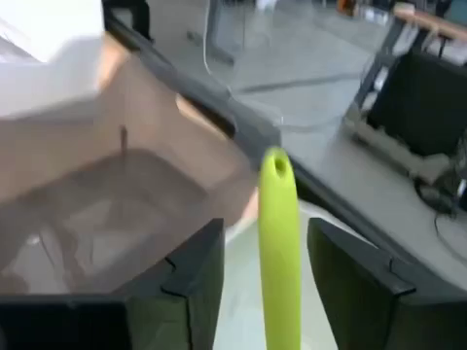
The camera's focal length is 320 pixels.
Q: Move the jaws to point at the lime-green utensil seen at x=278, y=228: how far each way? Reply in plain English.
A: Move the gripper 7 millimeters to the right and 9 millimeters down.
Q: depth from camera for the lime-green utensil seen at x=278, y=228
Reply in plain English.
A: 128 millimeters from the camera.
